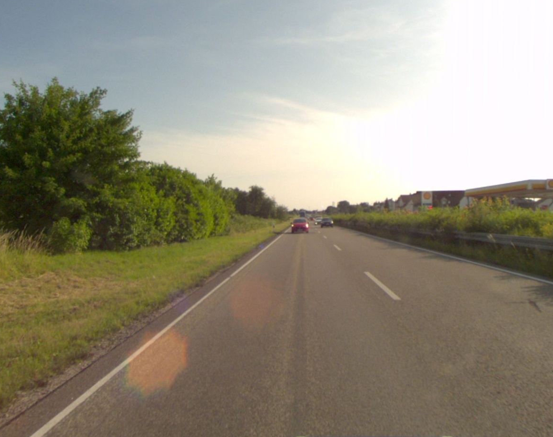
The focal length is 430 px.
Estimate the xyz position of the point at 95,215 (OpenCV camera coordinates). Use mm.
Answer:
(-7310, -90, 18007)

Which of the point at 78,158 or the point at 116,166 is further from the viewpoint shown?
the point at 116,166

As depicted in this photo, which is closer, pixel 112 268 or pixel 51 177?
pixel 112 268

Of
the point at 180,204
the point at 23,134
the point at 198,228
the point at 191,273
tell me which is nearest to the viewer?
the point at 191,273

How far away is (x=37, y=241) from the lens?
17476 millimetres

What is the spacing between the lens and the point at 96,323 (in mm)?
7514

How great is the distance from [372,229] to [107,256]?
85.8 feet

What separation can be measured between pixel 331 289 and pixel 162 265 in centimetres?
920

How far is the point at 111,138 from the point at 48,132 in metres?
2.38

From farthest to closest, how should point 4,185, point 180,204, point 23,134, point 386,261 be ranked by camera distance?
1. point 180,204
2. point 23,134
3. point 4,185
4. point 386,261

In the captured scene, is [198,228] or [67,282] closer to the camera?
[67,282]

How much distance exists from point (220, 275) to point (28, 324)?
596cm

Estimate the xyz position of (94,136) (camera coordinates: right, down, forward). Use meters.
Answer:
(-7.30, -3.30, 17.95)

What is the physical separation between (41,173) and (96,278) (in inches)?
247

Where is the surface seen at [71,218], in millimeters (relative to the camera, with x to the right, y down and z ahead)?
(-8025, 8, 17521)

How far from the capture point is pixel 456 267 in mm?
13212

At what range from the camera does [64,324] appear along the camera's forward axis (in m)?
7.39

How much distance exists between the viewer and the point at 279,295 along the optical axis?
928cm

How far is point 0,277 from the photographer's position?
1030 cm

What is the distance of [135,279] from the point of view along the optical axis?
43.6 ft

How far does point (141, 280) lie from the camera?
1281 cm

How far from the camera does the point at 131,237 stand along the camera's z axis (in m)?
18.1

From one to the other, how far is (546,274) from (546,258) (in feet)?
1.70
